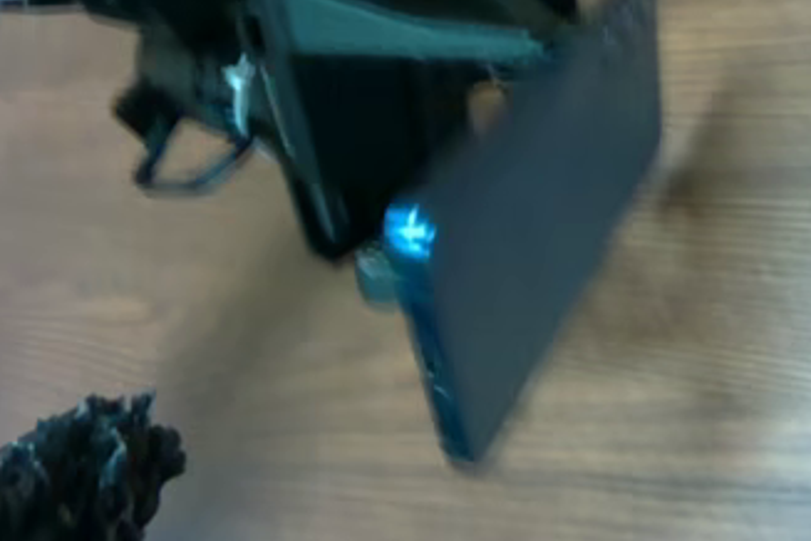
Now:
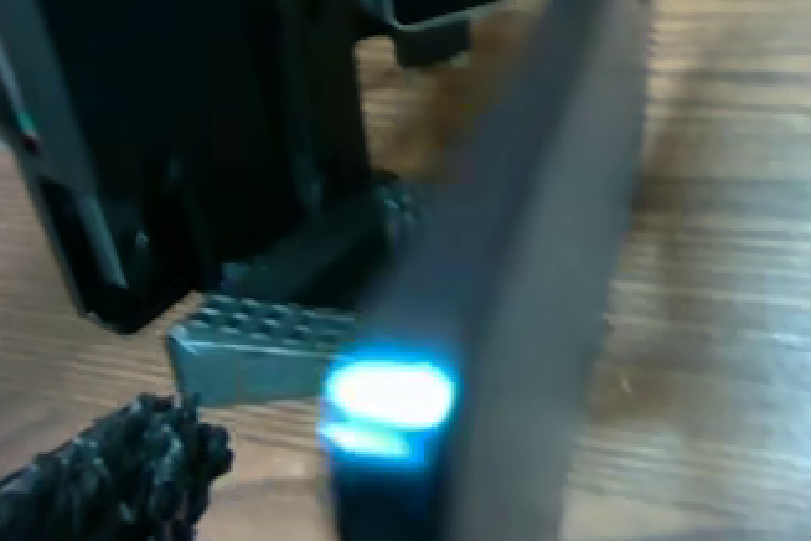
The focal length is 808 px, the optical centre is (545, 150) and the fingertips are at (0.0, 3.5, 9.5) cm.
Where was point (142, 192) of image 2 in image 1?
[343, 182]
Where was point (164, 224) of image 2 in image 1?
[362, 196]
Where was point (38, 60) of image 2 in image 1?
[294, 114]
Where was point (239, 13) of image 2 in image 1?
[397, 75]
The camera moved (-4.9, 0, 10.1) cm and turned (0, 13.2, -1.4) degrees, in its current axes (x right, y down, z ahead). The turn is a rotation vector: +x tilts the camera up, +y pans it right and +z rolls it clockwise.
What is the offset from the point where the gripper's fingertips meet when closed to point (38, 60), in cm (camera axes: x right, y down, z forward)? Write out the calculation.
Match in image 1: (294, 114)
Lens distortion: too large to triangulate
Depth ≈ 12.6 cm
Right of the camera = (x - centre x) * depth / focal length = (38 - 545) * 12.6 / 808 = -7.9 cm
Down from the camera = (y - centre y) * depth / focal length = (60 - 150) * 12.6 / 808 = -1.4 cm
From the fingertips = (right, down, depth) - fingertips = (-7.9, -1.4, 12.6) - (0.0, 3.5, 9.5) = (-7.9, -4.9, 3.1) cm
If I closed now, would that point be between the fingertips? no
